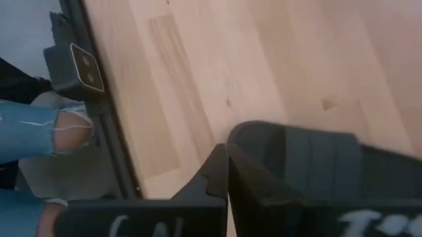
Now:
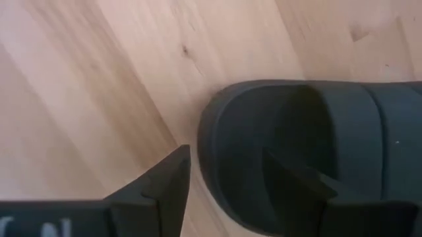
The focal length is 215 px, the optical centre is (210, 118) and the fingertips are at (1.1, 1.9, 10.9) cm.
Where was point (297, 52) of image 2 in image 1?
[286, 109]
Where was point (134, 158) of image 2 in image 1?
[196, 151]
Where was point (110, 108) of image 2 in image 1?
[190, 125]
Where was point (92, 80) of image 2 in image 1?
[184, 107]
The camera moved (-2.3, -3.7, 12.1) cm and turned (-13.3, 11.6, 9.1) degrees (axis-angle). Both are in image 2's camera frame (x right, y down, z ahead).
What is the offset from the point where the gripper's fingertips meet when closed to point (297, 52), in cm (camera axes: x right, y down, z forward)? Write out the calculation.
In image 1: (286, 109)
Lens distortion: small
With the camera's turn undone = (286, 109) rotated by (13.3, -11.6, -9.1) degrees = (236, 51)
Disparity in x = 236 − 297 = -61 px
Pixels from centre = 236 − 210 = 26 px
Depth = (focal length × move right − pixels from centre × move ahead) / disparity = (215 × (-2.3) − 26 × 12.1) / (-61) = (-494.5 − 314.6) / (-61) = -809.1 / (-61) = 13.3 cm
Right of the camera = (x − centre x) × depth / focal length = (297 − 210) × 13.3 / 215 = 5.4 cm
Down from the camera = (y − centre y) × depth / focal length = (52 − 118) × 13.3 / 215 = -4.1 cm
Offset = (right, down, depth) − fingertips = (5.4, -4.1, 13.3) − (1.1, 1.9, 10.9) = (4.3, -6.0, 2.4) cm
If I closed now, would that point be between the fingertips? no
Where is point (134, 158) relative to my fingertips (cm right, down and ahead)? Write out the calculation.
In image 1: (196, 151)
Lens distortion: small
With the camera's turn undone = (196, 151) rotated by (13.3, -11.6, -9.1) degrees = (153, 106)
Disparity in y = 106 − 158 = -52 px
Pixels from centre = 106 − 118 = -12 px
Depth = (focal length × move down − pixels from centre × move ahead) / disparity = (215 × (-3.7) − (-12) × 12.1) / (-52) = (-795.5 − (-145.2)) / (-52) = -650.3 / (-52) = 12.5 cm
Right of the camera = (x − centre x) × depth / focal length = (134 − 210) × 12.5 / 215 = -4.4 cm
Down from the camera = (y − centre y) × depth / focal length = (158 − 118) × 12.5 / 215 = 2.3 cm
Offset = (right, down, depth) − fingertips = (-4.4, 2.3, 12.5) − (1.1, 1.9, 10.9) = (-5.5, 0.4, 1.6) cm
If I closed now, would that point be between the fingertips? no
